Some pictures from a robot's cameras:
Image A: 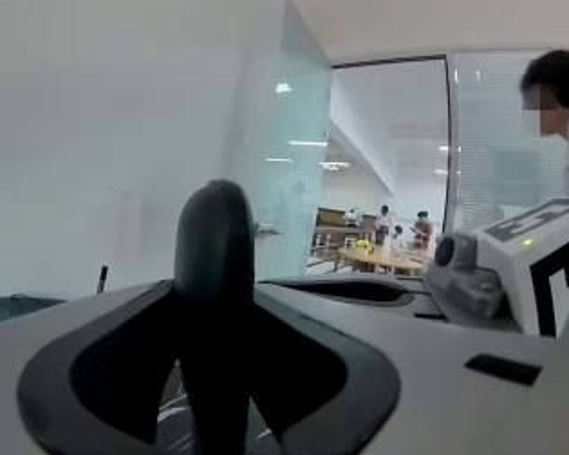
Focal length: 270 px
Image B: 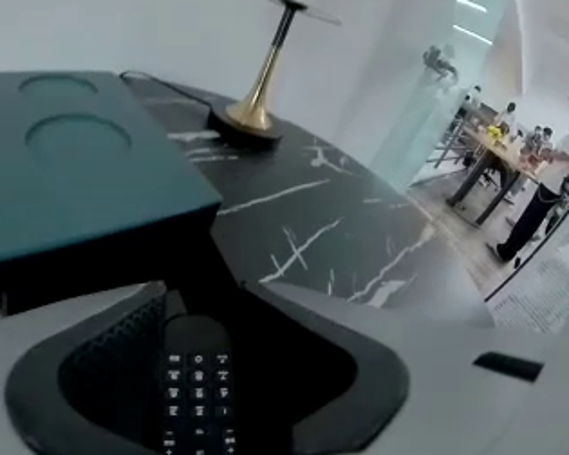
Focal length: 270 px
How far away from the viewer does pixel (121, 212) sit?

Roughly 5.5 inches.

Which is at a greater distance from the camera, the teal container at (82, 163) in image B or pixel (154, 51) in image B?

Pixel (154, 51) in image B.

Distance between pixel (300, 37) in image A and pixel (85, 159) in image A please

Roughly 55.1 inches.

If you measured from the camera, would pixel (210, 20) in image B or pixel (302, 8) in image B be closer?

Pixel (302, 8) in image B.

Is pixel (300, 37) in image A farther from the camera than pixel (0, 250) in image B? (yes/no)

Yes.

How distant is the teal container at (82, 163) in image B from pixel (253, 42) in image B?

Roughly 20.5 inches.

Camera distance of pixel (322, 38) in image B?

Roughly 24.4 inches.

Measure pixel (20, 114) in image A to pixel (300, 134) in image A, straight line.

Roughly 56.5 inches.

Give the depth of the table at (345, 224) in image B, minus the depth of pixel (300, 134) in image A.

-49.0 inches.

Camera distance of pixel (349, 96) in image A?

Roughly 100.9 inches.

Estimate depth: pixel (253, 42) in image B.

Roughly 20.0 inches.

